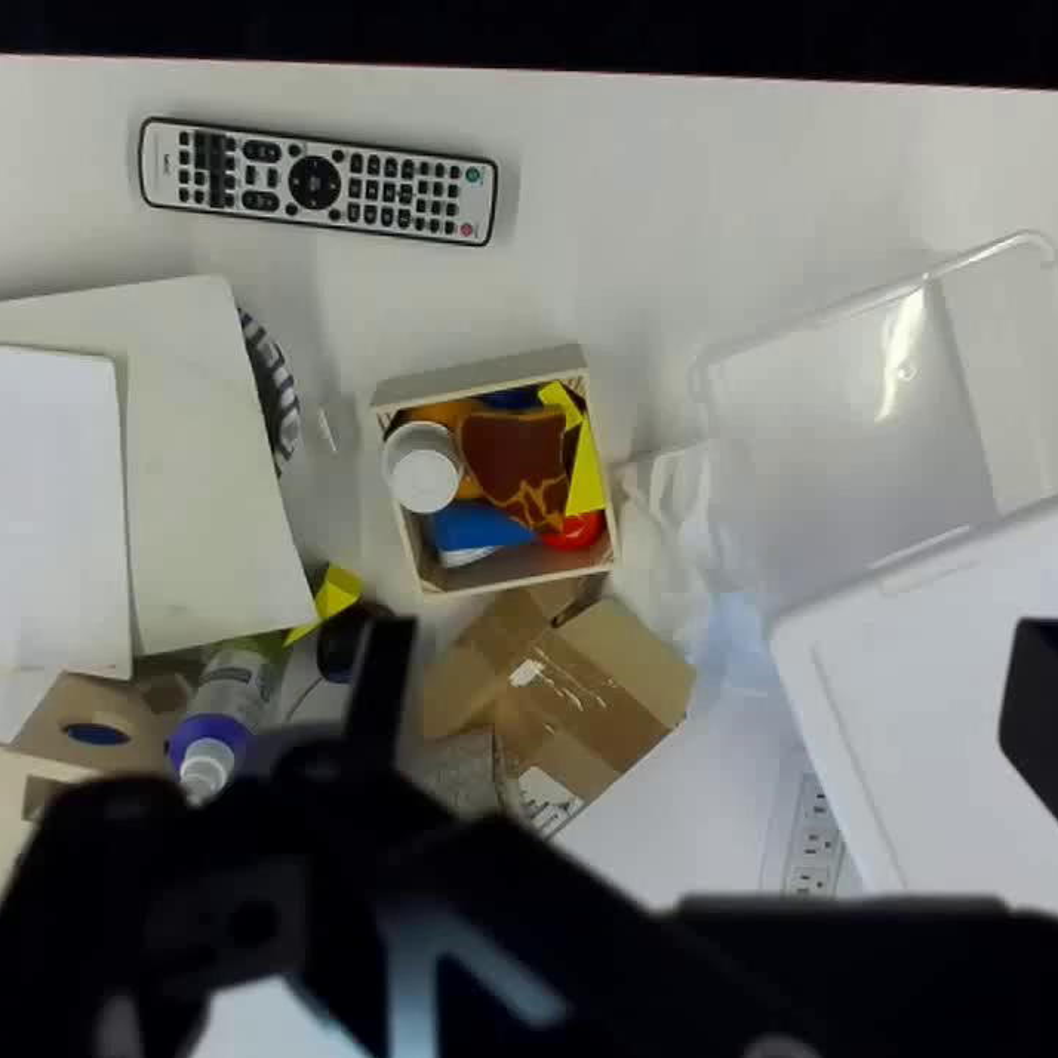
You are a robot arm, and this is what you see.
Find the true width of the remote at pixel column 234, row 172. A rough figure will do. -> 5 centimeters
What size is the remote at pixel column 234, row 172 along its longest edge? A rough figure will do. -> 20 centimeters
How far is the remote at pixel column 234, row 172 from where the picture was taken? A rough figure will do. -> 63 centimeters
